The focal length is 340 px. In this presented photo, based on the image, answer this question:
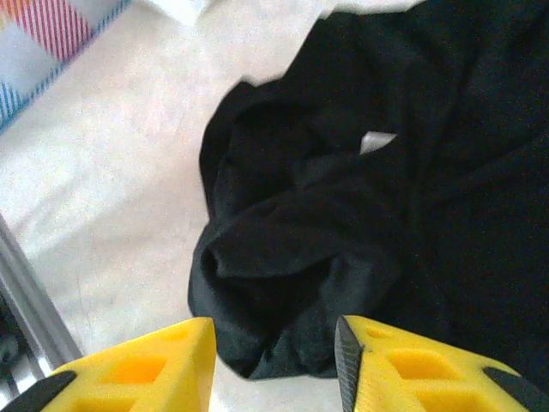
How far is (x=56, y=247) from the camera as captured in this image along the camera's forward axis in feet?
1.321

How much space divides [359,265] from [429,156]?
0.141m

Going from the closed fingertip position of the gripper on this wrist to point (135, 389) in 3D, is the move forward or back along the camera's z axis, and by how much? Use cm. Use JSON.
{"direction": "back", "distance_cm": 3.4}

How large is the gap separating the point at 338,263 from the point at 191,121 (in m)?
0.290

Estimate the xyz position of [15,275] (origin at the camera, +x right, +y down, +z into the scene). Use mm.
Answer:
(-311, 83, 407)

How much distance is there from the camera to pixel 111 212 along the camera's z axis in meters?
0.396

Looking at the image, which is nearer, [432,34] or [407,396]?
[407,396]

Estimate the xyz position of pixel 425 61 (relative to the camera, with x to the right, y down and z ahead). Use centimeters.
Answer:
(14.1, -13.2, 30.3)

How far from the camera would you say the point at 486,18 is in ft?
0.955

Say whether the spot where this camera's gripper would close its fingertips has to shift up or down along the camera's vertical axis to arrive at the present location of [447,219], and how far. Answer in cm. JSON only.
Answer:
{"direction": "up", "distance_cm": 2.6}

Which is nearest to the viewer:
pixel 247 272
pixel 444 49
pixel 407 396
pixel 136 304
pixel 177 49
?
pixel 407 396

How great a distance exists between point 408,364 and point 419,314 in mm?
176

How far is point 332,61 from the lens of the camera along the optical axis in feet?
1.042

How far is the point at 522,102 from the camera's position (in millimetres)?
263

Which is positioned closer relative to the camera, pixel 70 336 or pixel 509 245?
pixel 509 245

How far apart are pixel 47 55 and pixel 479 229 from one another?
0.700 m

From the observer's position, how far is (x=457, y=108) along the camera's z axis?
27.9 cm

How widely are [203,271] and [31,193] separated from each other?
386mm

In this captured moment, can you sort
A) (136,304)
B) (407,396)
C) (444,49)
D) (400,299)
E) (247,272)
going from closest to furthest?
(407,396) < (247,272) < (400,299) < (444,49) < (136,304)

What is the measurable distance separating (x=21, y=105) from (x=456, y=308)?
2.365 feet

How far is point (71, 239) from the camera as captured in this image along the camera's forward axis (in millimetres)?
400

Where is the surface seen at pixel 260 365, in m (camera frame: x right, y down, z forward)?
(-0.008, 0.119, 0.252)

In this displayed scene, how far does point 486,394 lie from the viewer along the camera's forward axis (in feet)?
0.181

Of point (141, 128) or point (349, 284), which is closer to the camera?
point (349, 284)

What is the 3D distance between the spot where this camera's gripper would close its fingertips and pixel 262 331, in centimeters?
15.6

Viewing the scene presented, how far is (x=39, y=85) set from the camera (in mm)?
597

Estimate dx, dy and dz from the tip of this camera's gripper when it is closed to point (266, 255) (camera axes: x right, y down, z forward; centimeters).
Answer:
(-0.4, -0.7, 10.2)
